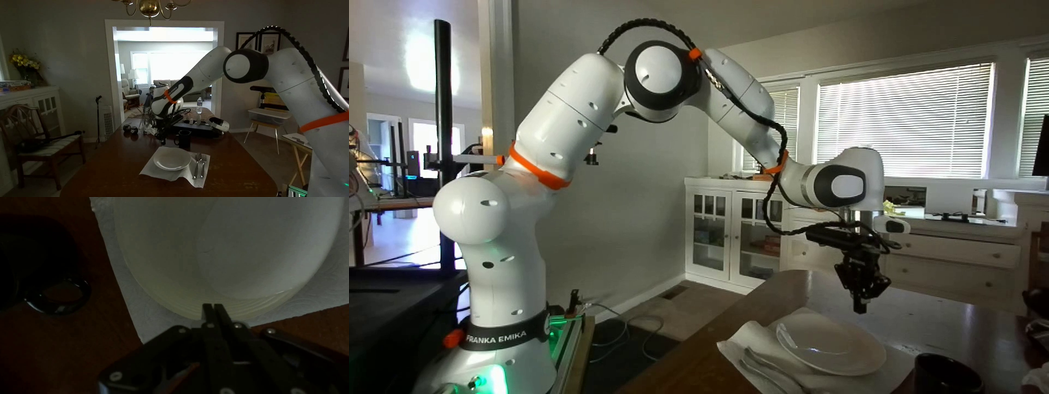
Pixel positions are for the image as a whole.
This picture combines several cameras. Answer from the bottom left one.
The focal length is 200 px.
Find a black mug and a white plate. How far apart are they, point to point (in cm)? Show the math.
Black mug: at (30, 262), depth ≈ 17.8 cm
White plate: at (169, 260), depth ≈ 23.3 cm
Difference across the image ≈ 12.2 cm
Depth difference = 23.3 − 17.8 = 5.5 cm
Distance = √(difference across the image² + depth difference²) = √(12.2² + 5.5²) = 13.4 cm
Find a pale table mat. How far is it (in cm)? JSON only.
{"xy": [155, 314], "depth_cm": 26.8}
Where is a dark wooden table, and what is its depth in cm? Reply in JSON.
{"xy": [108, 333], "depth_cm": 28.3}
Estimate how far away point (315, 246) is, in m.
0.206
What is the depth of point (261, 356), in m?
0.091
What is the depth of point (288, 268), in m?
0.221
